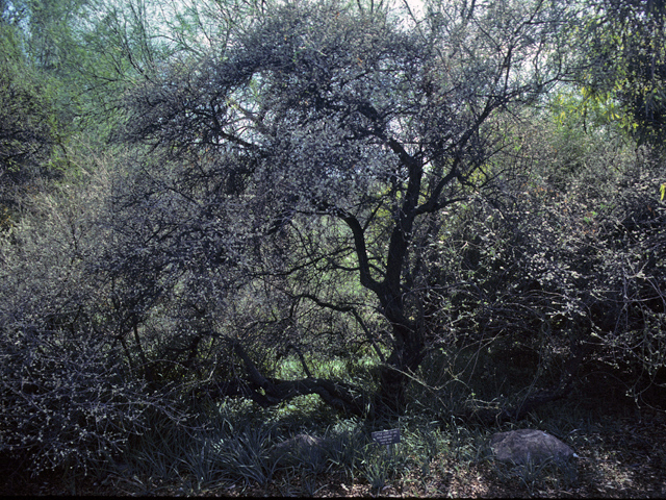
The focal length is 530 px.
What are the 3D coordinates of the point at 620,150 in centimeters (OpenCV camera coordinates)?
(364, -126, 669)

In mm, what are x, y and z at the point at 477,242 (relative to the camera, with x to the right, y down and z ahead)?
(1609, -87, 5902)

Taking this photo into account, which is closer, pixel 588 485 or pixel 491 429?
pixel 588 485

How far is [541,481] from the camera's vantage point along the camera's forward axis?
12.0ft

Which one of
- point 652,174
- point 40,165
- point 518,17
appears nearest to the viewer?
point 518,17

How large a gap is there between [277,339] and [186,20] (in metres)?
8.42

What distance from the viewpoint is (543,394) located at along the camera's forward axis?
4973 millimetres

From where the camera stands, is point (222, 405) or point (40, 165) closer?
point (222, 405)

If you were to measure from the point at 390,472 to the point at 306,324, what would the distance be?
1.85m

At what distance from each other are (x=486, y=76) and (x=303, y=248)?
2.30m

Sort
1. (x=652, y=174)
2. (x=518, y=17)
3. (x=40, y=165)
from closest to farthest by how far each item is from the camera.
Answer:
(x=518, y=17)
(x=652, y=174)
(x=40, y=165)

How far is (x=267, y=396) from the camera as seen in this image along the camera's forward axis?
4824mm

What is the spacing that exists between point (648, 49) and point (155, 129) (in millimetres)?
4748

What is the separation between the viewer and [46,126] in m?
9.87

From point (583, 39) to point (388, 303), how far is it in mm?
2886

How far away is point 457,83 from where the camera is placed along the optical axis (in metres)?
4.14

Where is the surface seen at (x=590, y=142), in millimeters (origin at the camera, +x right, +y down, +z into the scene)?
(3614, -1511, 7418)

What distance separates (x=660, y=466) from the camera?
408 centimetres

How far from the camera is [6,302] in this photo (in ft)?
13.7

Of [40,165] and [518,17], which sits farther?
[40,165]

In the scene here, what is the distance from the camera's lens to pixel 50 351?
4.24 m

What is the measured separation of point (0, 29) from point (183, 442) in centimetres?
1079

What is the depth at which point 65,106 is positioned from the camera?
10141mm
